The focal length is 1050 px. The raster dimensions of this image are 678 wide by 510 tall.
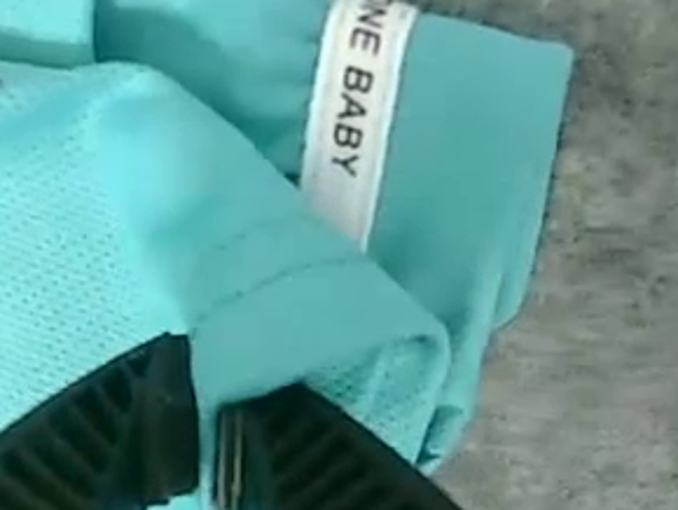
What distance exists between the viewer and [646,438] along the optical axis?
0.548ft

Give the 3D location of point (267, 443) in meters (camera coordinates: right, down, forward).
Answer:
(-0.008, 0.020, 0.113)

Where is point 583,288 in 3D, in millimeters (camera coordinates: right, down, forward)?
(35, 5, 155)

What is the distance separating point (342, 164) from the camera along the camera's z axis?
0.13m

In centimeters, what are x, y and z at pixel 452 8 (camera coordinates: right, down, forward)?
(1.5, -3.2, 13.6)

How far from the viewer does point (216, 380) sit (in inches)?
4.68

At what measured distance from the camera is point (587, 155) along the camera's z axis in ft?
0.48

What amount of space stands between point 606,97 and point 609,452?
0.191 ft

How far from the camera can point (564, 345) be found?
0.523 ft

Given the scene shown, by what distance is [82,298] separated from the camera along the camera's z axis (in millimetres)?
130

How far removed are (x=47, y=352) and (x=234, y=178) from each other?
3.5 centimetres

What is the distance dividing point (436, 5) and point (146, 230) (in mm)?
47

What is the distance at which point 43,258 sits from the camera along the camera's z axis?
5.04 inches

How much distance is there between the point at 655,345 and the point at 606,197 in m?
0.03

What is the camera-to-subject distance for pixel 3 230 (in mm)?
127

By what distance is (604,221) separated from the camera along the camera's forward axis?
15.0 cm
